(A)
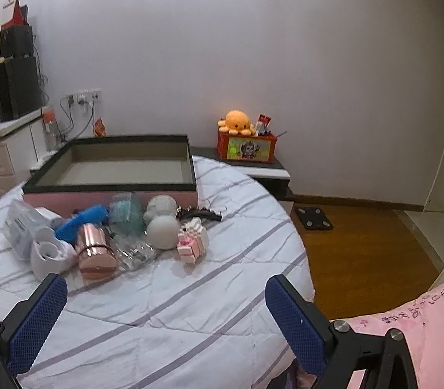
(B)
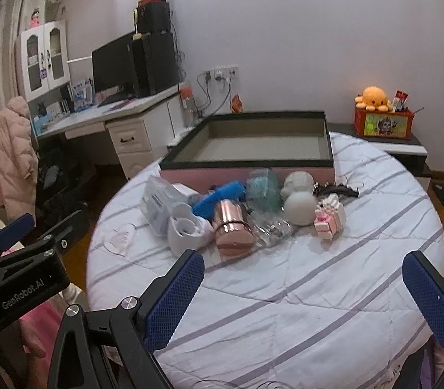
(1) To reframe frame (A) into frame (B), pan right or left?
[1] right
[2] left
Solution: 2
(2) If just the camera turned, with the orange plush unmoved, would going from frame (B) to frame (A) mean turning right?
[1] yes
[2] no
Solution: 1
